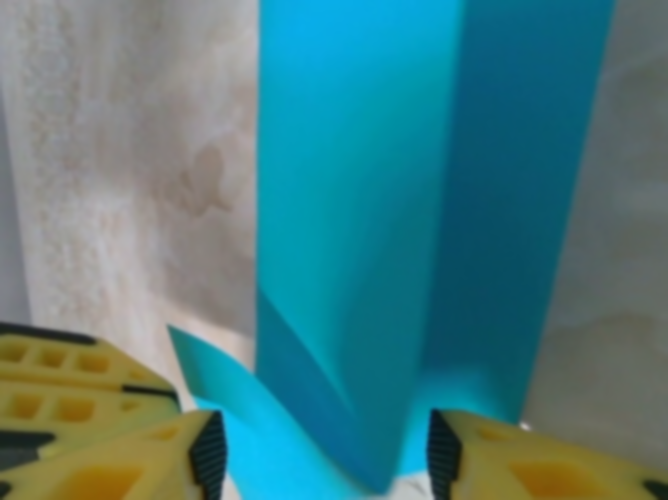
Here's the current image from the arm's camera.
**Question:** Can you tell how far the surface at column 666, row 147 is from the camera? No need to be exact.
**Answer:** Approximately 0.07 m.

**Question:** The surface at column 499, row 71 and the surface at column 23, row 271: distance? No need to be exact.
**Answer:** Estimated: 0.70 m.

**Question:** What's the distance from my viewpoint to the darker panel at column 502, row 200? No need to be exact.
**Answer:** About 0.09 m from the camera.

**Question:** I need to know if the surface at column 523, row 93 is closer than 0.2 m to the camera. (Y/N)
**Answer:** Y

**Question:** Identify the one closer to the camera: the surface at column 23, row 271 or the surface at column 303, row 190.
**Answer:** The surface at column 303, row 190, by the look of it.

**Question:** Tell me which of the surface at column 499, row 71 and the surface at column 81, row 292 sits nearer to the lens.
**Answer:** That would be the surface at column 499, row 71.

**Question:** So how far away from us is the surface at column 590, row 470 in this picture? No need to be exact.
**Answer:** 0.07 m or so.

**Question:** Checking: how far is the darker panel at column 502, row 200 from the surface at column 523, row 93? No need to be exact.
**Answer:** approx 0.02 m

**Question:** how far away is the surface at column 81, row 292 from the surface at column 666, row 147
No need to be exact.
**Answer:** Approximately 0.39 m.

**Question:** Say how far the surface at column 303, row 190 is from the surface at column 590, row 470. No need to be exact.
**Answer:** Looks like 0.10 m.

